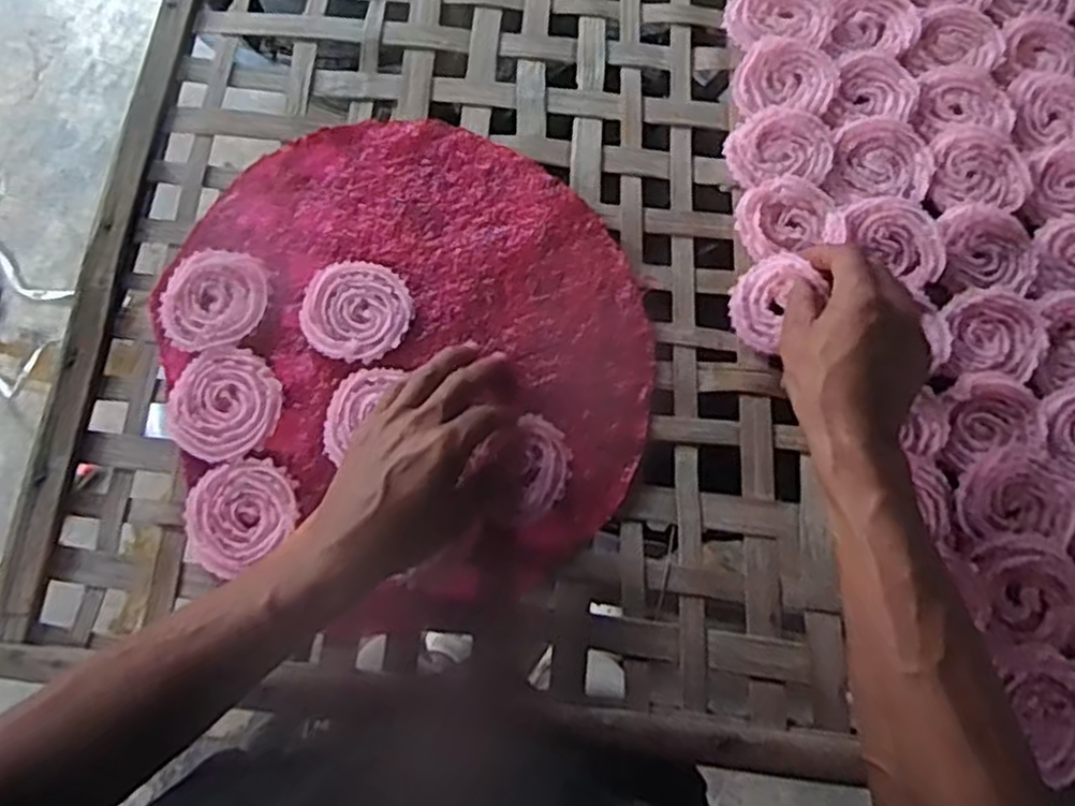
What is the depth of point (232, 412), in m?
0.546
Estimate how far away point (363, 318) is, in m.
0.567
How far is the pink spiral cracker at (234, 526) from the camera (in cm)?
52.8
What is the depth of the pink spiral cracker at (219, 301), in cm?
57.4
